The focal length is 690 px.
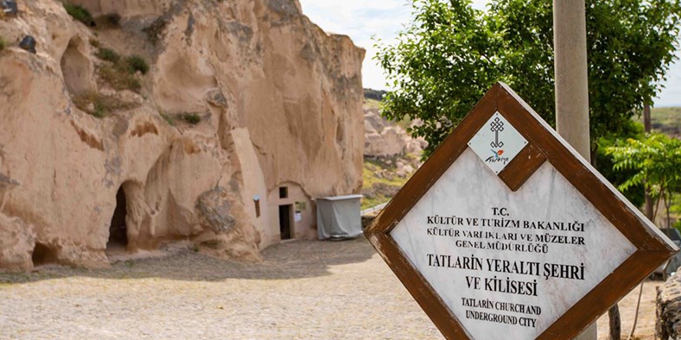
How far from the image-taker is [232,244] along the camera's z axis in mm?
21684

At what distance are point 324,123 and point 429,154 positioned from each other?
924 inches

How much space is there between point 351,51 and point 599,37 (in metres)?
28.5

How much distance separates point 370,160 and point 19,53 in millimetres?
55862

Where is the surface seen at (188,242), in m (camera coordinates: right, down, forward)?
(-4.61, 2.19, 21.08)

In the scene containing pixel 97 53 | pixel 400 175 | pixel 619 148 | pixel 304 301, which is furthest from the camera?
pixel 400 175

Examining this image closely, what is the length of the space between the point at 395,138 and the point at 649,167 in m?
64.1

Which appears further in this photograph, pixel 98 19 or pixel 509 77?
pixel 98 19

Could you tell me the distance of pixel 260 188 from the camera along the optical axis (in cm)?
2889

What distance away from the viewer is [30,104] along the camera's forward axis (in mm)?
15882

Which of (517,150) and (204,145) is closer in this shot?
(517,150)

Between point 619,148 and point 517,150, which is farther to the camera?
point 619,148

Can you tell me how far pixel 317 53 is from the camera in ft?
108

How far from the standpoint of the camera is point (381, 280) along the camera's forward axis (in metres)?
18.5

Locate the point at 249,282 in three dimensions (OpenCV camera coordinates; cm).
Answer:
(-228, 283, 1739)

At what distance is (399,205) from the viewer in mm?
4397

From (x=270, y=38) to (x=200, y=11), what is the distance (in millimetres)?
7529

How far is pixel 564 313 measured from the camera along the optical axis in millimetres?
3792

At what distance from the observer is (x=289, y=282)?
59.2ft

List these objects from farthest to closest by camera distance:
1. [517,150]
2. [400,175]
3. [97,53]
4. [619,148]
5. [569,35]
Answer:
[400,175] → [97,53] → [619,148] → [569,35] → [517,150]

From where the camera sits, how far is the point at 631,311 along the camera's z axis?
15278mm

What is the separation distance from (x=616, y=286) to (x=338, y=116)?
3205cm

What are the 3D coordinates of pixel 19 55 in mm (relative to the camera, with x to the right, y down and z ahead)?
(-7264, -2590, 15678)
